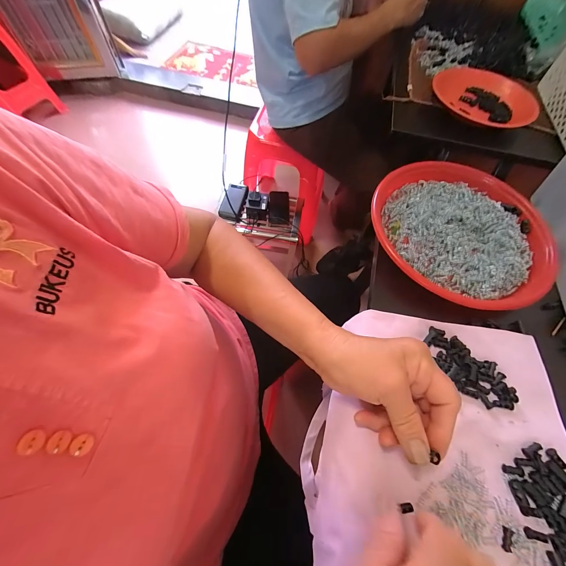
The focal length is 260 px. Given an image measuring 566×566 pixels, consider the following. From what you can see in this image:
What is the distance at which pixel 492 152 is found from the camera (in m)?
0.482

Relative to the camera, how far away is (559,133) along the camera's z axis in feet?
1.636

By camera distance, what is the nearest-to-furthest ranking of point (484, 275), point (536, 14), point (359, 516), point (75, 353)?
1. point (75, 353)
2. point (359, 516)
3. point (484, 275)
4. point (536, 14)

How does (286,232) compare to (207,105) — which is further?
(207,105)

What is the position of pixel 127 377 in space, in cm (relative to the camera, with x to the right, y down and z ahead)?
(-10.7, 6.5, 17.7)

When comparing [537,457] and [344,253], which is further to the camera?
[344,253]

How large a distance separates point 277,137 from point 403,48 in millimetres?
484

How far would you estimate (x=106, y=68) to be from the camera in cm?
154.8

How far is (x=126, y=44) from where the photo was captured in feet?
6.360

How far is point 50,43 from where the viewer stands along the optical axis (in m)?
1.467

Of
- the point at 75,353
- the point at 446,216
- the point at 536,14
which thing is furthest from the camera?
the point at 536,14

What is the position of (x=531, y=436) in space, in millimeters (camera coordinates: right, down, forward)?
(241, 149, 251)

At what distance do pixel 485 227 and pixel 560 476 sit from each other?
0.940 feet

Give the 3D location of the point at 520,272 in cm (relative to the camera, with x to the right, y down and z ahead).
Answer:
(30.6, -1.3, 33.4)

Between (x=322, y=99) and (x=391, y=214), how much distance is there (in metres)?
0.590

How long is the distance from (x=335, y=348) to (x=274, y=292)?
8.8 centimetres

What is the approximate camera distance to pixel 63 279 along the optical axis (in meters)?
0.159

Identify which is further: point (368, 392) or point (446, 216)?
point (446, 216)

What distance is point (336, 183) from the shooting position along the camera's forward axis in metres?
1.448

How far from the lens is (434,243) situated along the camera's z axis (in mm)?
355

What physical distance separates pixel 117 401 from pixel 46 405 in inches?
1.42

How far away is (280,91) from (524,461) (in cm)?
91.8

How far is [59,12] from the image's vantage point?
131.3 cm
